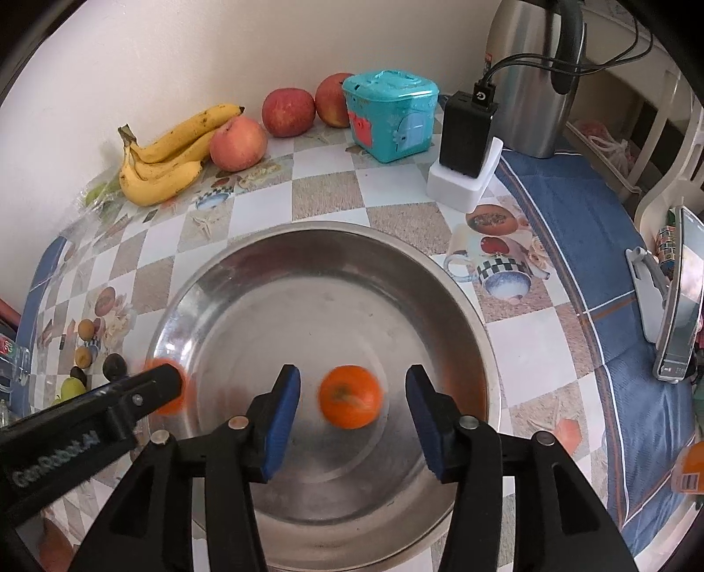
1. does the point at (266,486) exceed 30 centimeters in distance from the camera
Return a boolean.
false
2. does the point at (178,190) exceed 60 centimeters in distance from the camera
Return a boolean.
false
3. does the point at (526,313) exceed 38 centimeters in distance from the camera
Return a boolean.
false
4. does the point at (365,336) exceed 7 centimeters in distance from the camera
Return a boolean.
true
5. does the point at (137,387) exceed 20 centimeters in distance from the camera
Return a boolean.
false
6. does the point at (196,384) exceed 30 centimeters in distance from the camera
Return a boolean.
false
